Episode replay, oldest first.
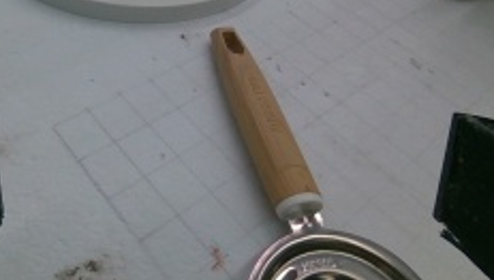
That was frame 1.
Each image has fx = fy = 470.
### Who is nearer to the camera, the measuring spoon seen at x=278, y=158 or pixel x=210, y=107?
measuring spoon seen at x=278, y=158

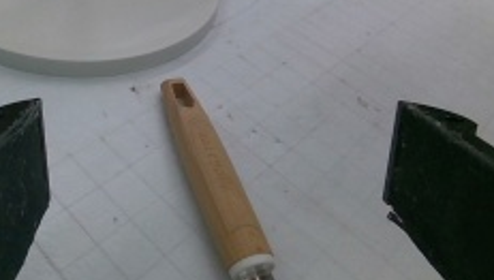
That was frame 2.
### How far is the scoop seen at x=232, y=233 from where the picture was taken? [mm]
203

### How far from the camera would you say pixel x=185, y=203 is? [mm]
229

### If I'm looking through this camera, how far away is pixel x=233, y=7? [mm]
353

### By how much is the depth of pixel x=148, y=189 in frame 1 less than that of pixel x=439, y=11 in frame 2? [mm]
215

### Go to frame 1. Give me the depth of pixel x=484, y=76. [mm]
315

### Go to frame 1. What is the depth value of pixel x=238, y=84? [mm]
237

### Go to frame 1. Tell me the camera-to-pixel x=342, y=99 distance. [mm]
271

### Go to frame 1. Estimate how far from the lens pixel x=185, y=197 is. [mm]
206

